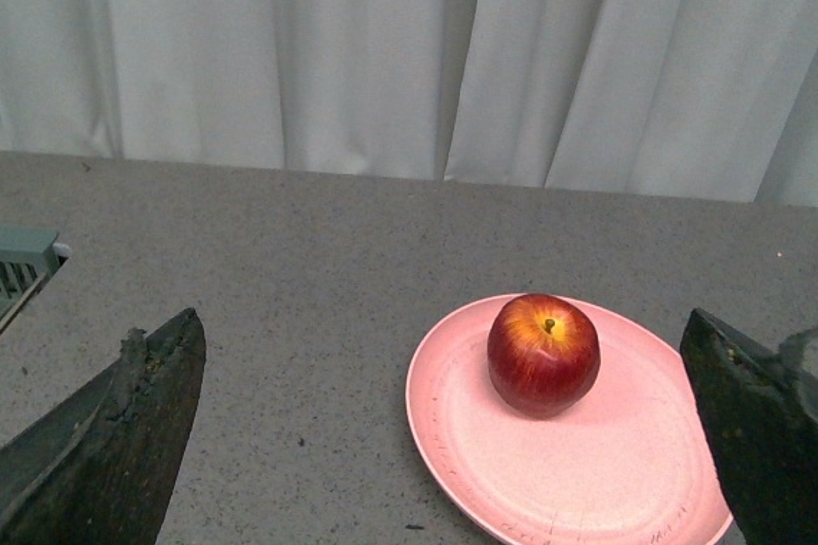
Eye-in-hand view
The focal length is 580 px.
Which way, left or right, should you tell someone standing behind the camera and facing the same way to turn so the apple is straight ahead? right
Moving the apple which way, right or left, would make it more off-centre in the picture? right
